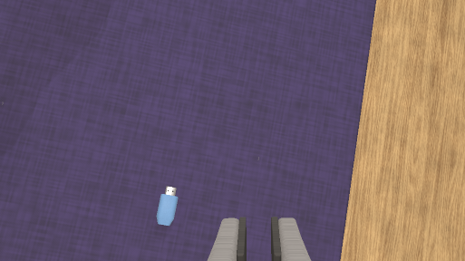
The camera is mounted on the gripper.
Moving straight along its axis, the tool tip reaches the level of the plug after 176 millimeters.
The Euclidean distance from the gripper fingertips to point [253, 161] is 218 millimeters.
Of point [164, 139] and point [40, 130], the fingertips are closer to point [164, 139].
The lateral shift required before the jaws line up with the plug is 72 millimeters left.
